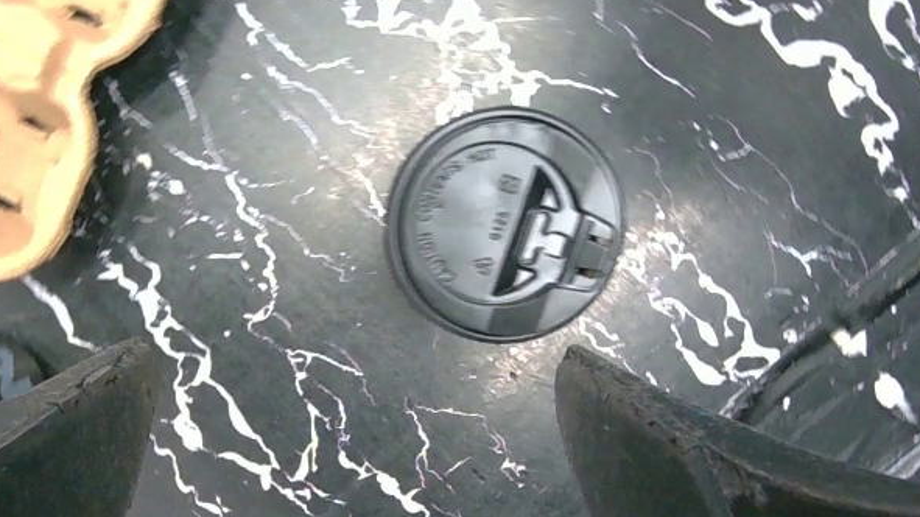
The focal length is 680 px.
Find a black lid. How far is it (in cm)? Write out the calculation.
Location: (506, 207)
Edges: (388, 225), (623, 225)
Apparent size = 623 − 388 = 235 px
Physical size ≈ 8.5 cm
Distance from the camera = focal length × physical size ÷ apparent size = 680 × 8.5 ÷ 235 = 24.6 cm
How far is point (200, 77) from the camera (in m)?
0.35
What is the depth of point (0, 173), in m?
0.35
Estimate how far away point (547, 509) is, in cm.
35.6
